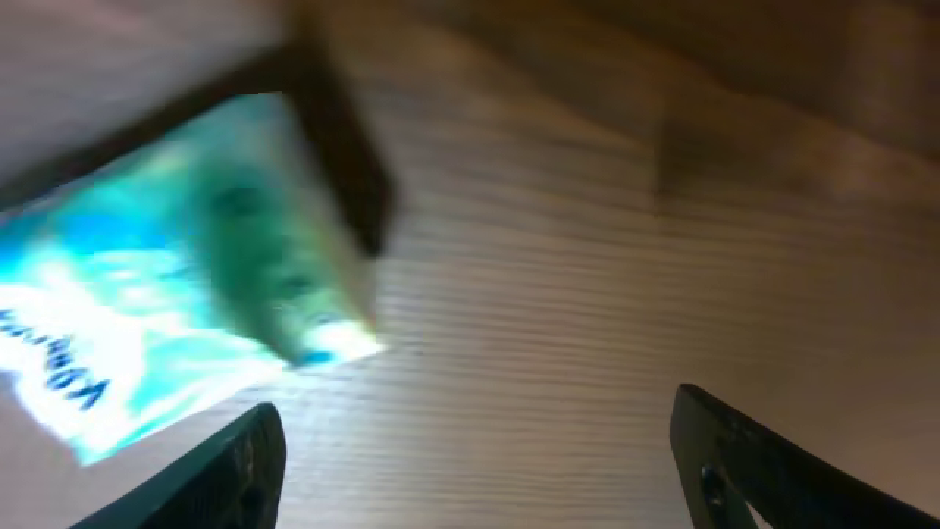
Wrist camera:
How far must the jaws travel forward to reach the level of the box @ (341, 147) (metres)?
0.036 m.
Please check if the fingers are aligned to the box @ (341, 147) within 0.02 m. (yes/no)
No.
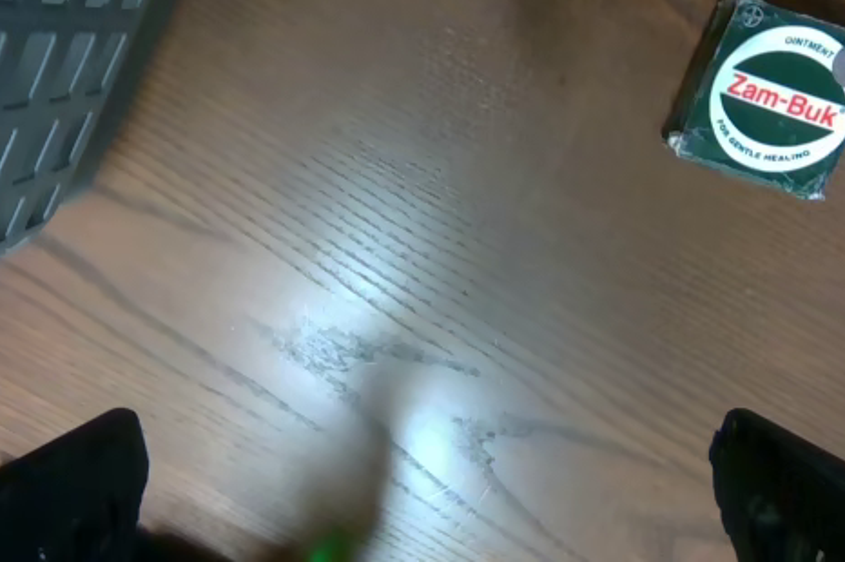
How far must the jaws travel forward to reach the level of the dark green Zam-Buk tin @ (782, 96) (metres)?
0.158 m.
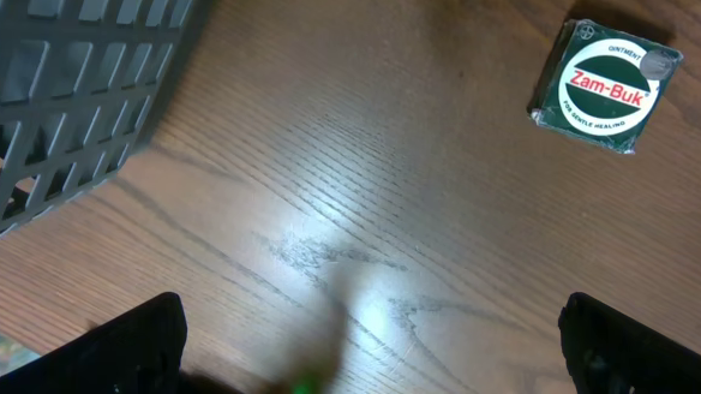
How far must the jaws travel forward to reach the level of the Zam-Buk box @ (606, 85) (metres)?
0.158 m.
